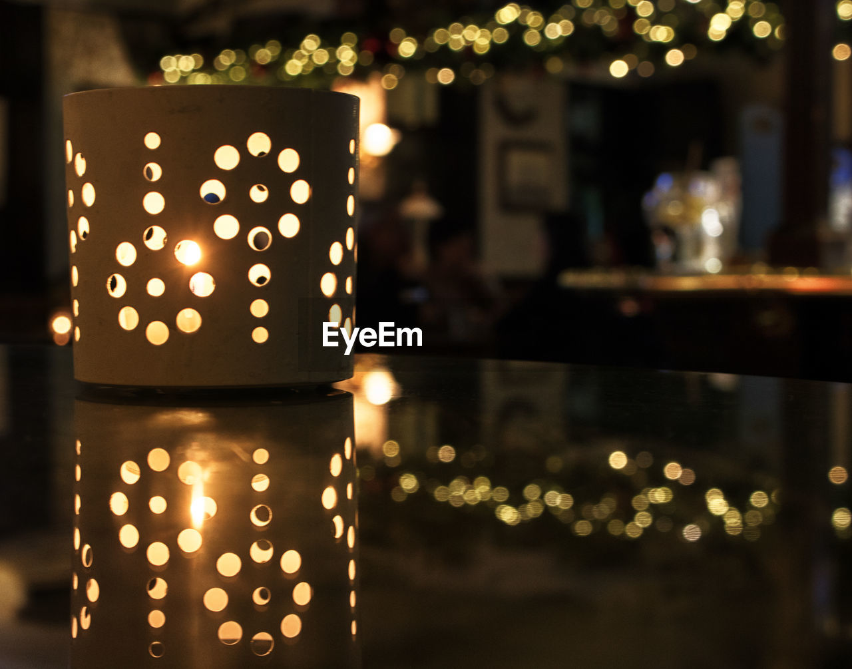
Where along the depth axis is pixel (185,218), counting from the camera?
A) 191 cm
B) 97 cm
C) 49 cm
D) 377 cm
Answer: C
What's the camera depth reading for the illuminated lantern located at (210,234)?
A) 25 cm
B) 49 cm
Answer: B
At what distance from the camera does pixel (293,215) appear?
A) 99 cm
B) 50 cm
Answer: B
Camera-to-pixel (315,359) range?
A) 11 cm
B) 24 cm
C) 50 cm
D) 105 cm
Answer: C
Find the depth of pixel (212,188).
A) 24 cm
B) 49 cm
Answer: B
